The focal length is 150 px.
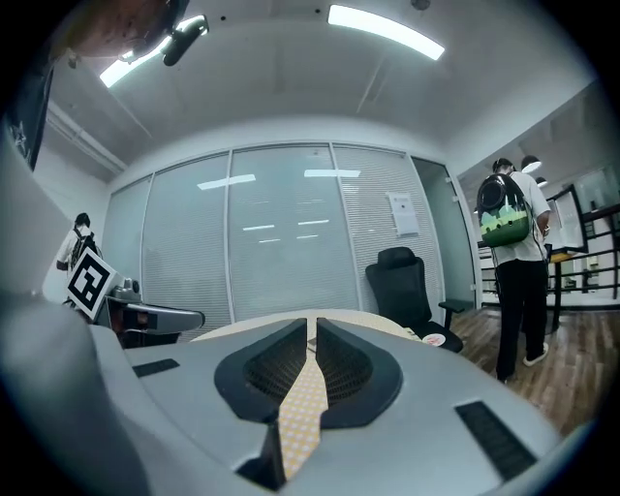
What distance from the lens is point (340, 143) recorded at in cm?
144.7

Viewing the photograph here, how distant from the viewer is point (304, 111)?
1.492 m

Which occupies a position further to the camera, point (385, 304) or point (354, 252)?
point (354, 252)

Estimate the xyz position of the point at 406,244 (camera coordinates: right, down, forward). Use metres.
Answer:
(0.976, -0.026, 1.344)

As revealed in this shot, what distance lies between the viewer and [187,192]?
1.190 metres

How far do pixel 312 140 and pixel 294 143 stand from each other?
0.676ft

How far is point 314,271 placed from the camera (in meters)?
1.207

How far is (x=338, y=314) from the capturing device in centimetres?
83.8

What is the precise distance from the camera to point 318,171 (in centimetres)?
137.0

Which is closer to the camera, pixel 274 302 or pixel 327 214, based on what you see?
pixel 274 302

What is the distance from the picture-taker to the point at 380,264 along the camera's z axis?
1.145m

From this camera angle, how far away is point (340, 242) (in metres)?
1.273

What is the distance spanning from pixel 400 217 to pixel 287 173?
1.238 m

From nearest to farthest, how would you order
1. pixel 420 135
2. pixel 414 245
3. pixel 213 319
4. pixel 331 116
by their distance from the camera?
pixel 213 319 < pixel 414 245 < pixel 331 116 < pixel 420 135

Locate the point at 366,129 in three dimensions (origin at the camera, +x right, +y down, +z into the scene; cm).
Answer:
(73.8, -156.4, 156.2)

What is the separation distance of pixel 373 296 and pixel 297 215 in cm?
99.0

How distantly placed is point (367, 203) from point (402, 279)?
77.8cm
